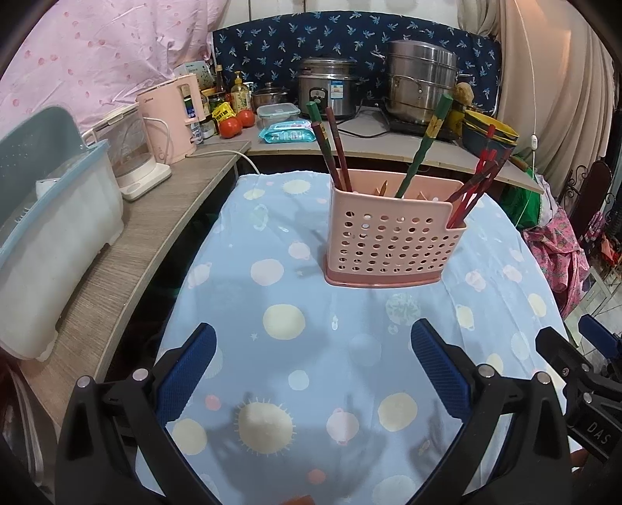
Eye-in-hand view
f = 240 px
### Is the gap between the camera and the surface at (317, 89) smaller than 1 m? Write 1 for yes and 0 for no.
1

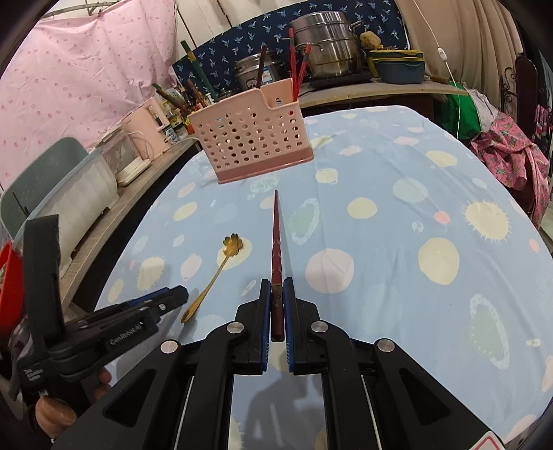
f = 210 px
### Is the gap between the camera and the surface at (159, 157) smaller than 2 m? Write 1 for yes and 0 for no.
1

